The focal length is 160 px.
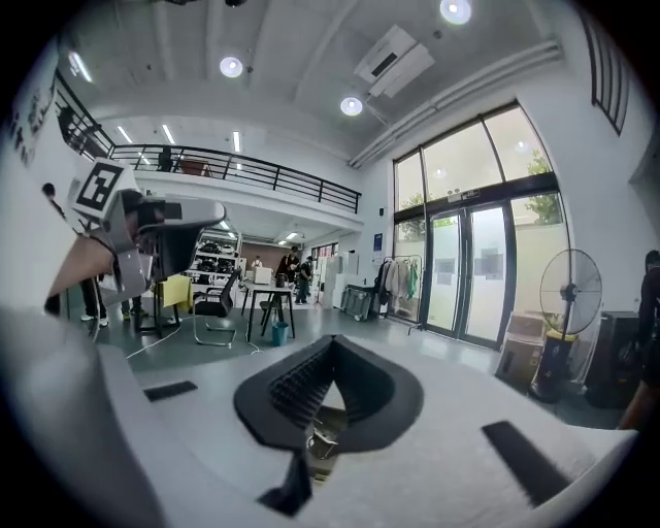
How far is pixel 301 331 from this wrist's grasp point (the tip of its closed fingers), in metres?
2.94

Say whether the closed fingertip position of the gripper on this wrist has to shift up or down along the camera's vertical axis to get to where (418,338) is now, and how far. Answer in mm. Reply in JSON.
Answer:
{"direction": "down", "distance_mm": 1428}

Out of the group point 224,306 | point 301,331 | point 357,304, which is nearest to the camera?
point 224,306

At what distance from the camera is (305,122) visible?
4.05m

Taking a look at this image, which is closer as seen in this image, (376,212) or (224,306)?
(224,306)

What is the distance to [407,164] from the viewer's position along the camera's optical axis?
144.43 inches

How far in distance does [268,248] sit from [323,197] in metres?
4.36

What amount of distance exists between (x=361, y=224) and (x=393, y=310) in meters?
2.74

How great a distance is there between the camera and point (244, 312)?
3116 mm

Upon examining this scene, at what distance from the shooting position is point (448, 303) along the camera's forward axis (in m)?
2.58

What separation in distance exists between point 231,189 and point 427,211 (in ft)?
14.62

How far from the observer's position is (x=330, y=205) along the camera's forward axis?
4.58m

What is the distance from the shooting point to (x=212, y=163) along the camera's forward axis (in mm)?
3138

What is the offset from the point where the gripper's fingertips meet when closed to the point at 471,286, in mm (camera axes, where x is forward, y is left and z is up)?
(2116, -2528, -423)

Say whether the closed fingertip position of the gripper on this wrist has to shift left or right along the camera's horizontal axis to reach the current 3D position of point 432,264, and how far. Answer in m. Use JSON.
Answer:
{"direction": "right", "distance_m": 2.162}

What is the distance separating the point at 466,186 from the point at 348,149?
4.02 meters

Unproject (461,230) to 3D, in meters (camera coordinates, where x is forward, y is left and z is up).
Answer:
(2.470, -2.509, 0.565)

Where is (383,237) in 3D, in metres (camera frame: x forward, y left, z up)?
(3.962, -1.359, 0.581)

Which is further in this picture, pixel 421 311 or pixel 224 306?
pixel 421 311

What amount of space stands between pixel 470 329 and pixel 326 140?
6275 mm

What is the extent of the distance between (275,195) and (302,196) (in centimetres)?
89.3

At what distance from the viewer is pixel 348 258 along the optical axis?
470.6cm

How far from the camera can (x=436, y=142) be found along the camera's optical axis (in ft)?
9.38

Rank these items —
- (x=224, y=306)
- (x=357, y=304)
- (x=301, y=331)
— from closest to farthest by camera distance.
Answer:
(x=224, y=306) → (x=301, y=331) → (x=357, y=304)

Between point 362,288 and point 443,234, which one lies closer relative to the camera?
point 443,234

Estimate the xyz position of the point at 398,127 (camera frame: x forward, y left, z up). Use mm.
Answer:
(3056, -1698, 3354)

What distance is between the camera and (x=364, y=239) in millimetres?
4635
